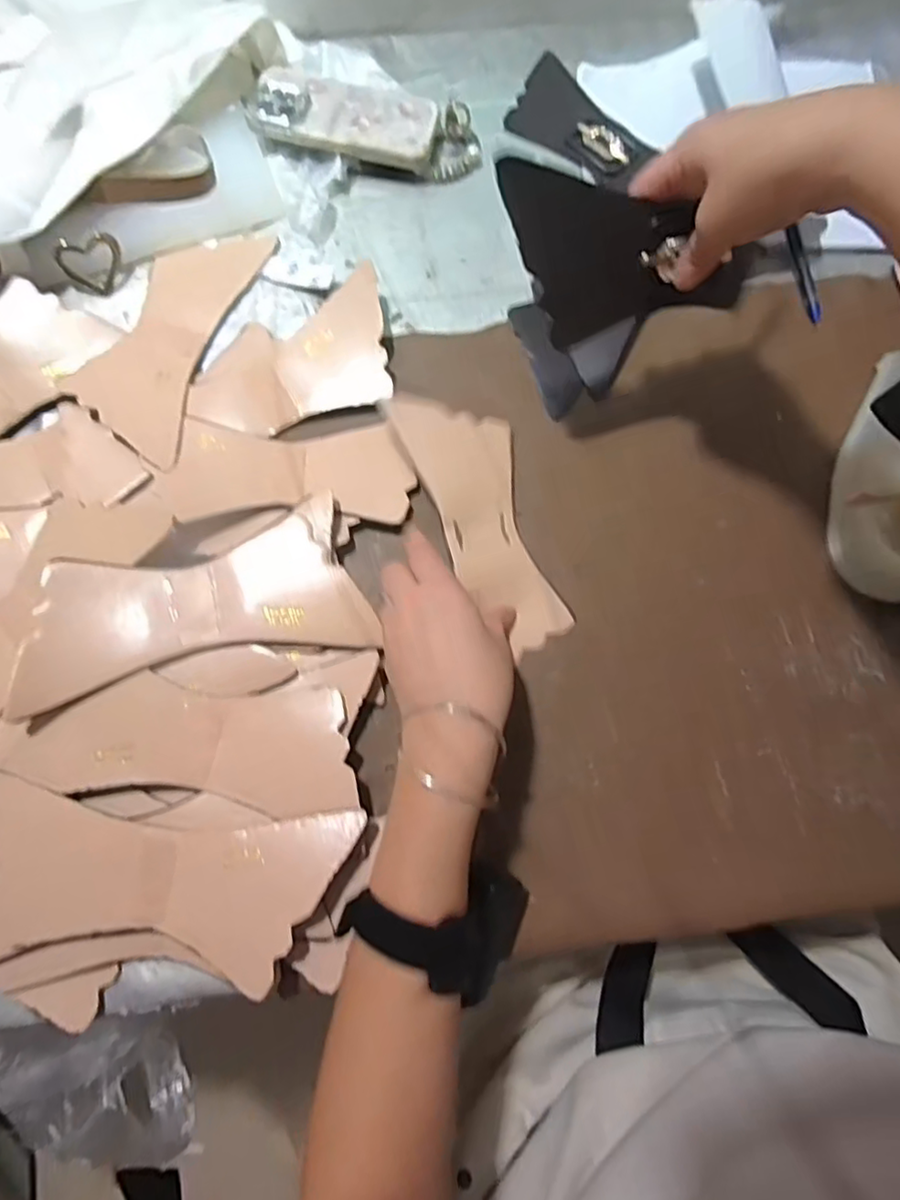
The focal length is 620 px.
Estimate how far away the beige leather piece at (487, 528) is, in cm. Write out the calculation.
Endpoints: (400, 395), (518, 660)
Physical span ≈ 21.0 cm
Span in pixels = √((518 - 400)² + (660 - 395)²) = 290 px
Depth = focal length · physical span / span in pixels = 620 · 21.0 / 290 = 44.9 cm
